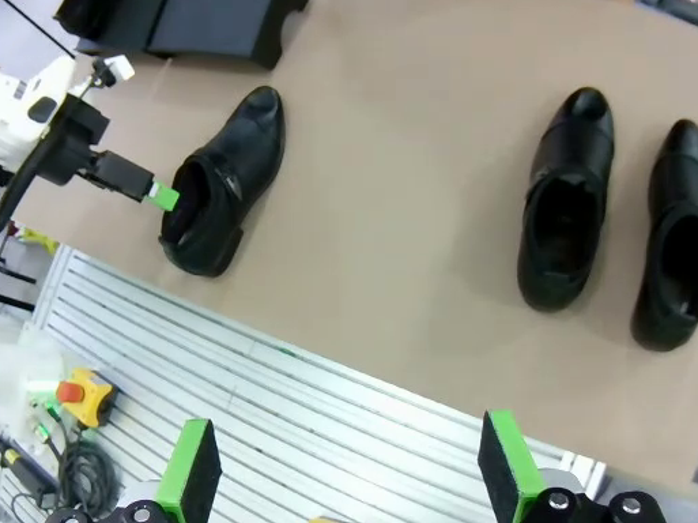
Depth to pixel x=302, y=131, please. 646 millimeters
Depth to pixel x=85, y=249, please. 711 millimeters
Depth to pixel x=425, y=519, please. 589 millimeters
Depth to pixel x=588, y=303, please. 486 millimeters
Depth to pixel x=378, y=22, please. 662 millimeters
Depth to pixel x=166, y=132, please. 724 millimeters
